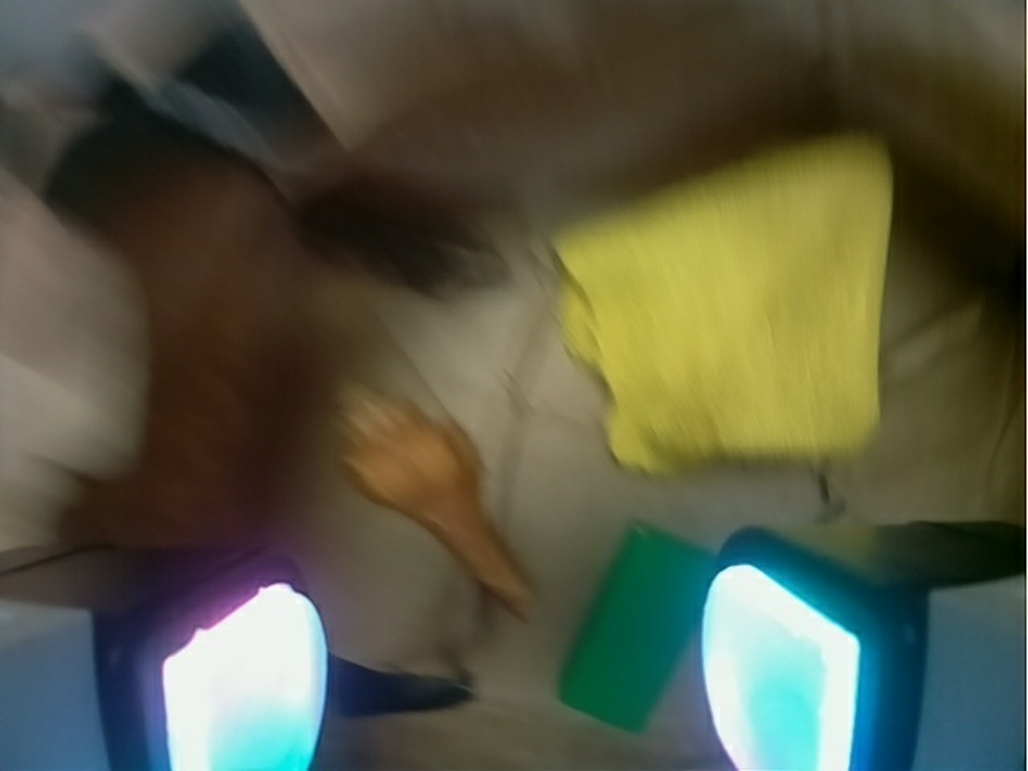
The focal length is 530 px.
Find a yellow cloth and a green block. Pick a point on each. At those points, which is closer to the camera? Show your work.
Yellow cloth: at (749, 305), depth ~ 12.0 cm
Green block: at (635, 625), depth ~ 16.1 cm
Compare the depths: 12.0 < 16.1
Closer to the camera: yellow cloth
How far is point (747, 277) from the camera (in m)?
0.120
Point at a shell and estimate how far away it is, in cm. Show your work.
Position in the image: (426, 492)
Edge pixels: (421, 526), (478, 454)
Apparent size = sqrt((478 - 421)**2 + (526 - 454)**2) = 92 px
Real size ~ 2.8 cm
Distance = focal length * real size / apparent size = 530 * 2.8 / 92 = 16.1 cm
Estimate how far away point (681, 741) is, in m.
0.161
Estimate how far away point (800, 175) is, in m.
0.114
